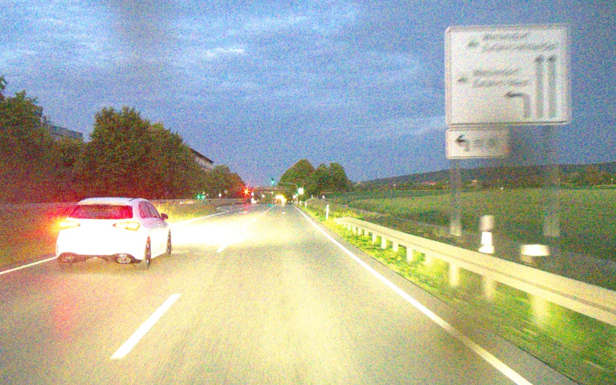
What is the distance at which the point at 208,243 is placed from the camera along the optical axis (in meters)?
21.1

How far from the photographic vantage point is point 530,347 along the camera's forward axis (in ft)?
23.7

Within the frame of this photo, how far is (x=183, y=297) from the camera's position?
33.4 feet

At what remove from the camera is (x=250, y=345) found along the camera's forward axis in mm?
6931

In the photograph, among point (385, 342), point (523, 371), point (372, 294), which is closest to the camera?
point (523, 371)

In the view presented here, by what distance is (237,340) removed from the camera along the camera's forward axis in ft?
23.7

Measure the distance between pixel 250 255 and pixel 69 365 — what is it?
1128cm

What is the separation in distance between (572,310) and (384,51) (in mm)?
8228

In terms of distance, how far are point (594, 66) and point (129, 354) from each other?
11.5 meters

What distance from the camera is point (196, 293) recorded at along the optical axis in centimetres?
1057

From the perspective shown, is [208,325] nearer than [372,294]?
Yes

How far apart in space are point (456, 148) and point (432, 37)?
7.66 ft

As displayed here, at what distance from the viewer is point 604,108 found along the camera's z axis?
556 inches

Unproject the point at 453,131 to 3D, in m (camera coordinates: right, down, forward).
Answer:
(3.08, -1.24, 14.49)

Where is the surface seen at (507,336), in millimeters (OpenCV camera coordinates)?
(2250, 1539, 7708)

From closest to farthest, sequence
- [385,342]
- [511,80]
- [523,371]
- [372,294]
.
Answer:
[523,371] → [385,342] → [372,294] → [511,80]

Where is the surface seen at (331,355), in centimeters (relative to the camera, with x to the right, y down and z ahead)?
(22, 149, 648)

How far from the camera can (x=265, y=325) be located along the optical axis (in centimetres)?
801

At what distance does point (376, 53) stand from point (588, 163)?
4905 mm

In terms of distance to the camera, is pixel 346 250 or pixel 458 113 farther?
pixel 346 250

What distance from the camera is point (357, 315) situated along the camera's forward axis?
29.0 feet

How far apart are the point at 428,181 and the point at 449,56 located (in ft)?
8.41
